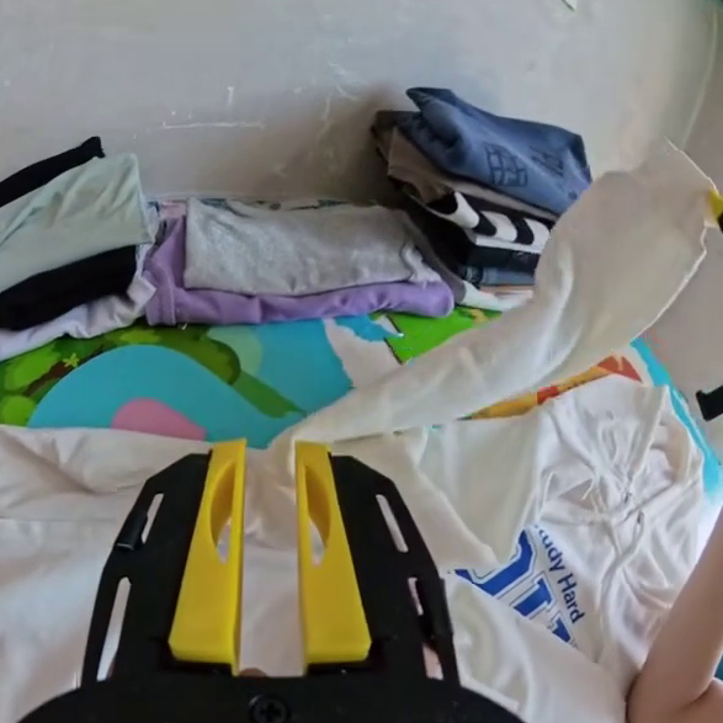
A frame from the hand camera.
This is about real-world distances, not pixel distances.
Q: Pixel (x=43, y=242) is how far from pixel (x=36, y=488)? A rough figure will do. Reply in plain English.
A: Between pixel (x=36, y=488) and pixel (x=43, y=242), the distance is 32 centimeters.
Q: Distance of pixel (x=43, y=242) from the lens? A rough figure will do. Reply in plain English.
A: Relative to the camera, pixel (x=43, y=242) sits at a depth of 30 centimeters.
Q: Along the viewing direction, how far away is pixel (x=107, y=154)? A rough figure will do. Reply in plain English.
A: In this image, the depth of pixel (x=107, y=154) is roughly 44 centimeters.
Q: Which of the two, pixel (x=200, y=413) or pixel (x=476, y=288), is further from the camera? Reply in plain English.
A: Seen from the camera, of pixel (x=200, y=413) and pixel (x=476, y=288) the further one is pixel (x=476, y=288).
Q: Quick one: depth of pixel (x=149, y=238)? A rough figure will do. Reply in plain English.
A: Pixel (x=149, y=238) sits 35 centimeters from the camera.
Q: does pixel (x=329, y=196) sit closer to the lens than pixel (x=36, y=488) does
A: No
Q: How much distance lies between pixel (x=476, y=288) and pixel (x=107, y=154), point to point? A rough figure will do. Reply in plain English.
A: From pixel (x=476, y=288) to pixel (x=107, y=154) it is 65 centimeters.
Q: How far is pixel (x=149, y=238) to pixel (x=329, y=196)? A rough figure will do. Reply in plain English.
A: The straight-line distance between pixel (x=149, y=238) and pixel (x=329, y=196) is 46 centimeters.
